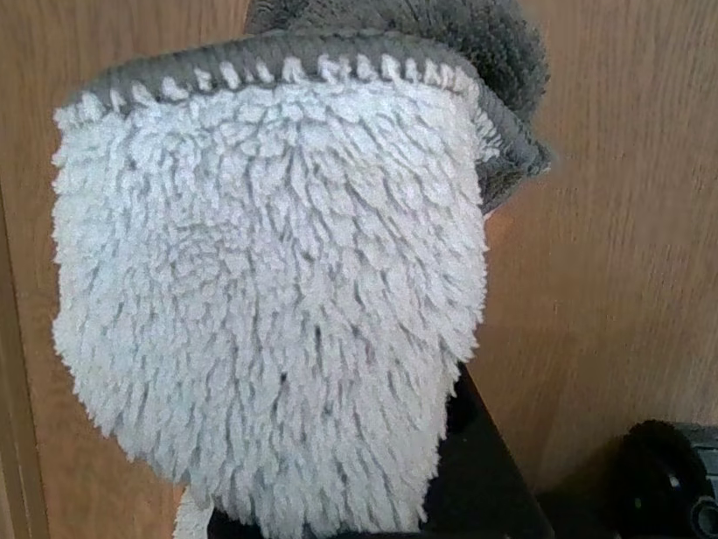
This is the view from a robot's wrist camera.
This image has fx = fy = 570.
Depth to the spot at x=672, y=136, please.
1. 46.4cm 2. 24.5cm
1.
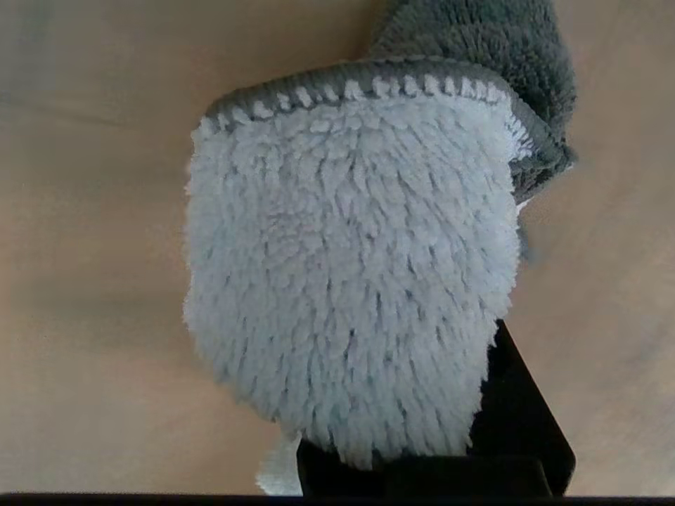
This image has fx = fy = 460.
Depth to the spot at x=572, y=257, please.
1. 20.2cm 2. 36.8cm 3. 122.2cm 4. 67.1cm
1.
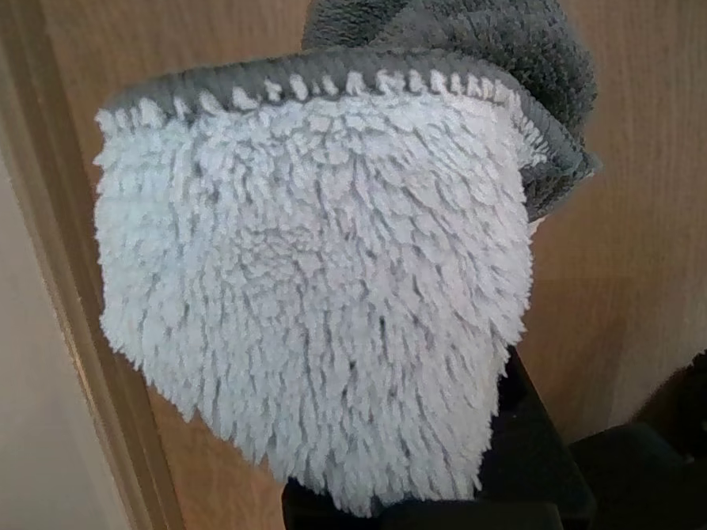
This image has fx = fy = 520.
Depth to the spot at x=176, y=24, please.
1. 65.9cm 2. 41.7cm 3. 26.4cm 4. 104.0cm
2.
